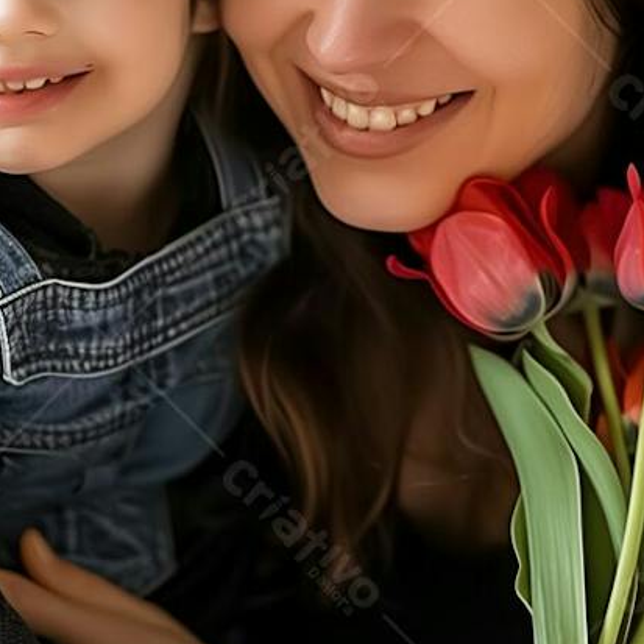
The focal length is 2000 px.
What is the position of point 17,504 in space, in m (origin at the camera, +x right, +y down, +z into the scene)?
(-0.17, 0.10, 1.10)

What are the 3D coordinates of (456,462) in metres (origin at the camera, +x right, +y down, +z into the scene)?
(0.08, 0.08, 1.19)

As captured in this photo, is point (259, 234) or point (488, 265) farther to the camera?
point (259, 234)

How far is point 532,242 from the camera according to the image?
952mm

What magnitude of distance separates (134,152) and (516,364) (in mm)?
238

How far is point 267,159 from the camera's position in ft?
3.76

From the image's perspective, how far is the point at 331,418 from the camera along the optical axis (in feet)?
3.78

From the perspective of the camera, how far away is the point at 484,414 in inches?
46.0

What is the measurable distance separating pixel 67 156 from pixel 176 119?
16cm

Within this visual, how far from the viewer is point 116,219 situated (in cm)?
111

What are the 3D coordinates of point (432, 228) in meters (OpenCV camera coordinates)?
(0.06, -0.05, 1.05)

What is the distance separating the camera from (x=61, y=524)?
113cm

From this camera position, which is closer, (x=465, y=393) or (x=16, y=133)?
(x=16, y=133)

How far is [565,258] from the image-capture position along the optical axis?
0.95m

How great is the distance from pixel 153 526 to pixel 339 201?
24cm

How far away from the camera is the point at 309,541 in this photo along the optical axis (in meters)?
1.18

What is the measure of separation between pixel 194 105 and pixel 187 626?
1.01 ft

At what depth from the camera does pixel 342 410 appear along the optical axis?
3.80ft

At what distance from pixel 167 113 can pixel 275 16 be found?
0.11 metres

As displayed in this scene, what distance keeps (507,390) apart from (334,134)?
19cm
